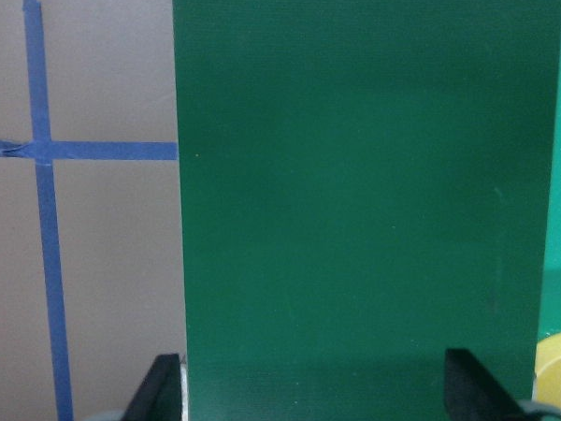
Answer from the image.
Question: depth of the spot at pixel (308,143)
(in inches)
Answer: Its depth is about 6.8 in.

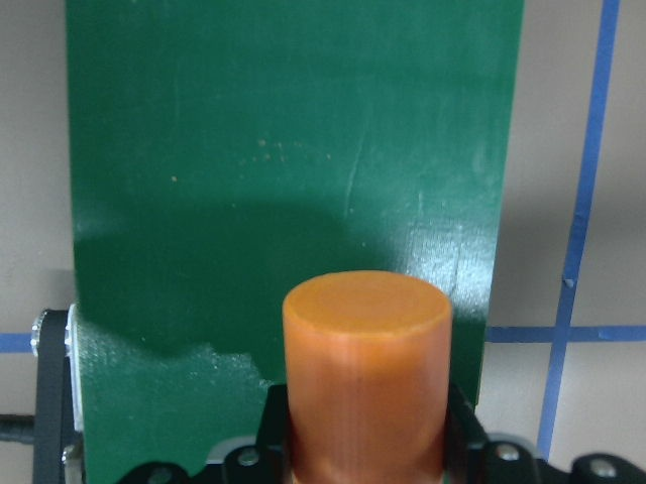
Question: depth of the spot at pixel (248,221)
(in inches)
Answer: Its depth is about 6.3 in.

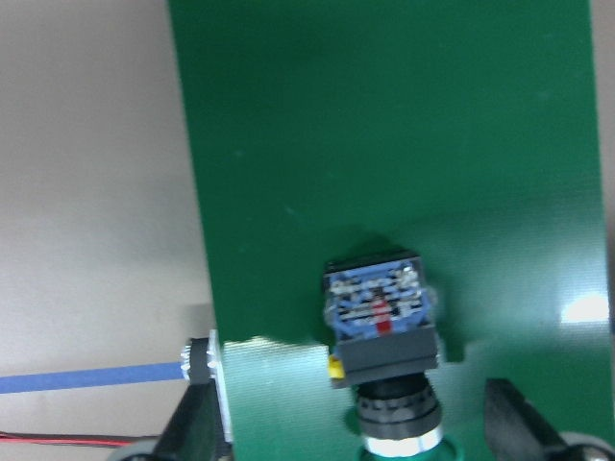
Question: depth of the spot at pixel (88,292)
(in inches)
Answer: Its depth is about 9.9 in.

